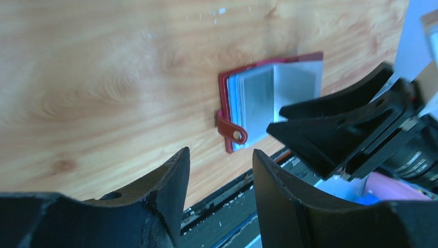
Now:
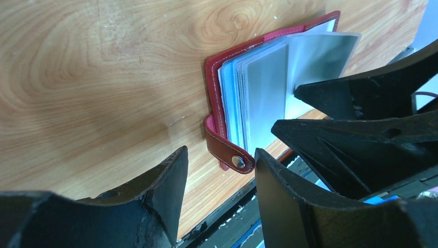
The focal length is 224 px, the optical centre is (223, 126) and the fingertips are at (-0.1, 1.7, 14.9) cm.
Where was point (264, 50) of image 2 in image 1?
[256, 71]
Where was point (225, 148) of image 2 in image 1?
[230, 127]
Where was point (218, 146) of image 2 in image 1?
[225, 127]
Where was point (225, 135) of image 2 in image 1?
[230, 120]
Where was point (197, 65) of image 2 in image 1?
[213, 76]
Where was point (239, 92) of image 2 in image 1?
[239, 96]
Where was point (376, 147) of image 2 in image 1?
[332, 132]
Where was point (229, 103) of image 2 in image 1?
[233, 102]
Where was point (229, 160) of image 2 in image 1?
[231, 135]
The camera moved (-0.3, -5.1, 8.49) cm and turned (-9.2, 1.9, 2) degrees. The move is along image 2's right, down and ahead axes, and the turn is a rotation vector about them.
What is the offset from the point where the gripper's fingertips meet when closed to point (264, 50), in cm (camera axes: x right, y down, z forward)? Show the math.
Match in image 1: (256, 71)
Lens distortion: small
Without the rotation = (256, 71) rotated by (9.2, -1.9, -2) degrees = (247, 30)
Parallax in y = 30 − 50 = -20 px
Pixels from centre = 30 − 126 = -96 px
Depth = (focal length × move down − pixels from centre × move ahead) / parallax = (224 × (-5.1) − (-96) × 8.49) / (-20) = (-1142.4 − (-815.04)) / (-20) = -327.36 / (-20) = 16.4 cm
Right of the camera = (x − centre x) × depth / focal length = (264 − 223) × 16.4 / 224 = 3.0 cm
Down from the camera = (y − centre y) × depth / focal length = (50 − 126) × 16.4 / 224 = -5.6 cm
From the fingertips = (right, down, depth) − fingertips = (3.0, -5.6, 16.4) − (-0.1, 1.7, 14.9) = (3.1, -7.3, 1.5) cm
Would the fingertips close on that exact spot? no
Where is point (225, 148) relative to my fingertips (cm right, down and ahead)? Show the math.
Match in image 1: (230, 127)
Lens distortion: small
Without the rotation = (230, 127) rotated by (9.2, -1.9, -2) degrees = (222, 91)
Parallax in y = 91 − 148 = -57 px
Pixels from centre = 91 − 126 = -35 px
Depth = (focal length × move down − pixels from centre × move ahead) / parallax = (224 × (-5.1) − (-35) × 8.49) / (-57) = (-1142.4 − (-297.15)) / (-57) = -845.25 / (-57) = 14.8 cm
Right of the camera = (x − centre x) × depth / focal length = (225 − 223) × 14.8 / 224 = 0.1 cm
Down from the camera = (y − centre y) × depth / focal length = (148 − 126) × 14.8 / 224 = 1.5 cm
From the fingertips = (right, down, depth) − fingertips = (0.1, 1.5, 14.8) − (-0.1, 1.7, 14.9) = (0.2, -0.2, -0.1) cm
Would the fingertips close on that exact spot? yes
